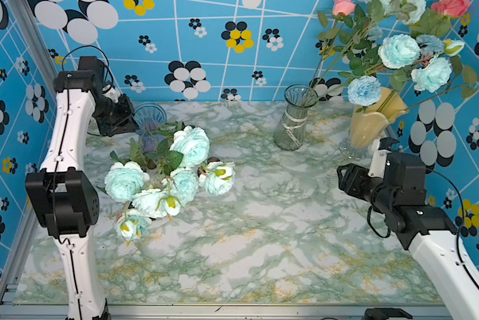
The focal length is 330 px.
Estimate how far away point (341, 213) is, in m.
0.959
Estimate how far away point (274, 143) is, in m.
1.120
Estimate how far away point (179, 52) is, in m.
1.099
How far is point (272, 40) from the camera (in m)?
1.061
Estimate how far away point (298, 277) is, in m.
0.851
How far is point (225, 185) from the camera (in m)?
0.622
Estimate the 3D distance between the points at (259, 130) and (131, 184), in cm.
66.5
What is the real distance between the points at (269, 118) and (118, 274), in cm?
71.8
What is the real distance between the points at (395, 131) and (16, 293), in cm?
129.1
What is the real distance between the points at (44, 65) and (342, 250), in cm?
106.4
